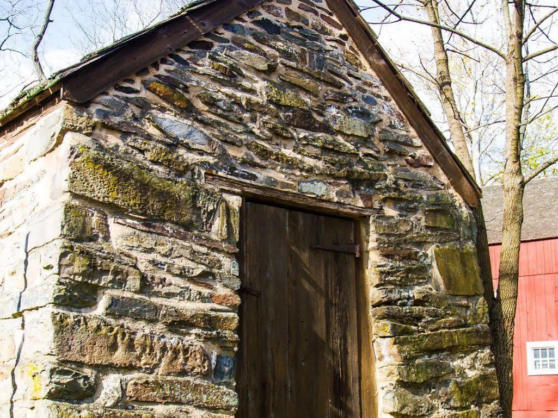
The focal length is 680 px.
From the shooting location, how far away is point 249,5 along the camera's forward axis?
574 centimetres

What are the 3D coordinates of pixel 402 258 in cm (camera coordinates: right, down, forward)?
(111, 45, 605)

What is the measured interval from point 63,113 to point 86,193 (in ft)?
1.83

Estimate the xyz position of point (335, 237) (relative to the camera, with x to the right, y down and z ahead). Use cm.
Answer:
(48, 24, 580)

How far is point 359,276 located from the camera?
5872mm

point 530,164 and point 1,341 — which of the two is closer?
point 1,341

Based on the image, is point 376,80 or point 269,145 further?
point 376,80

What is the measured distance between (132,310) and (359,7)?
12.7 feet

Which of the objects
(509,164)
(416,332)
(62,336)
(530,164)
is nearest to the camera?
(62,336)

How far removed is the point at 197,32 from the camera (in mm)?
5313

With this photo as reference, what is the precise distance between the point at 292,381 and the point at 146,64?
262 centimetres

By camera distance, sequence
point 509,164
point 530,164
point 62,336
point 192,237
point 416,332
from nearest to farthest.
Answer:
point 62,336, point 192,237, point 416,332, point 509,164, point 530,164

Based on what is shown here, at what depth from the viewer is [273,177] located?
540 cm

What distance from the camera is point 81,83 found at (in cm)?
454

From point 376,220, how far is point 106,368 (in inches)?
110

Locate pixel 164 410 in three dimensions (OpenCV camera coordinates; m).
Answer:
(-0.74, 1.30, 4.30)

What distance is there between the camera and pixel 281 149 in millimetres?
5520

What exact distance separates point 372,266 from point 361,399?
44.7 inches

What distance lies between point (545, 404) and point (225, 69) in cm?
1563

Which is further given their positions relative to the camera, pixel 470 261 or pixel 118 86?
pixel 470 261

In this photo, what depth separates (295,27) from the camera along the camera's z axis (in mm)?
6094

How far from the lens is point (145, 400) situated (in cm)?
422

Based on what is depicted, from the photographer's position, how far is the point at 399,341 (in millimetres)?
5704
